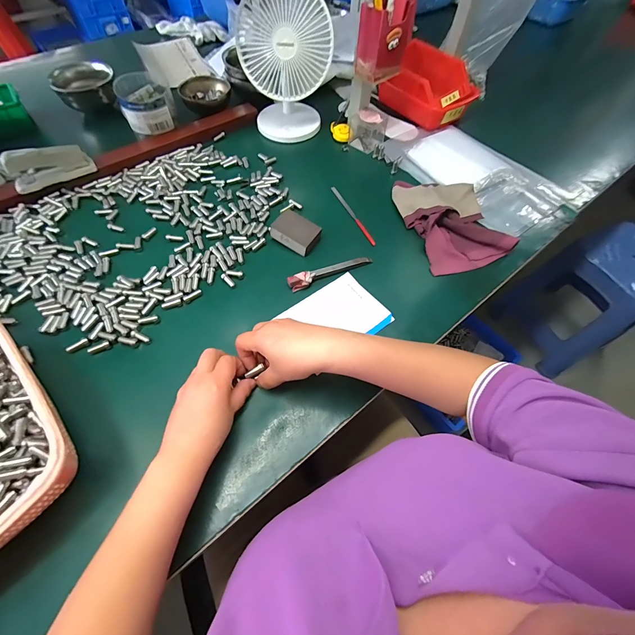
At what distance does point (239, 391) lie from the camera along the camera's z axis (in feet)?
1.21

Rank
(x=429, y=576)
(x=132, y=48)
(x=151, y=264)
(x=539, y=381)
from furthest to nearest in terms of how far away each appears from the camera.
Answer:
1. (x=132, y=48)
2. (x=151, y=264)
3. (x=539, y=381)
4. (x=429, y=576)

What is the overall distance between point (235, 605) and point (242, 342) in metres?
0.23

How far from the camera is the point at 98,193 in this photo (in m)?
0.57

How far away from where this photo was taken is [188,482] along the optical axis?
29.1 centimetres

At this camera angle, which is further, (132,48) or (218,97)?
(132,48)

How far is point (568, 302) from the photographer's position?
4.315ft

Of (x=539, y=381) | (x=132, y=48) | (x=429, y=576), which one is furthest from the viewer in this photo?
(x=132, y=48)

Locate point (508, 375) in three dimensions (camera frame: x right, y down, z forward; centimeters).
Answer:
(19.4, 5.9, 32.2)

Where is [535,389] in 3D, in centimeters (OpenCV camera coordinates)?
(20.4, 6.7, 29.6)

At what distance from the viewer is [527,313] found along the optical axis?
1194mm

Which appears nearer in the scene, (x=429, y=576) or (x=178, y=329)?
(x=429, y=576)

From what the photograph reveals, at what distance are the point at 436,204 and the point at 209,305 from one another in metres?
0.41

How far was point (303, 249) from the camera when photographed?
0.50 m

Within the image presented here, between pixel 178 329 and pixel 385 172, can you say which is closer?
pixel 178 329

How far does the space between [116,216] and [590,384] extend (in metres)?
1.58

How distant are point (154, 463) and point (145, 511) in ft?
0.13

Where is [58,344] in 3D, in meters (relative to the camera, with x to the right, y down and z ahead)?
(-0.342, 0.035, 0.419)

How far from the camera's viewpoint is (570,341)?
116.5cm

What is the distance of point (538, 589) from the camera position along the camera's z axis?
161mm

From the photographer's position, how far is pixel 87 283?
1.534 feet

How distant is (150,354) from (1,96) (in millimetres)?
724

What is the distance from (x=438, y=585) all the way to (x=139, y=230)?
23.15 inches
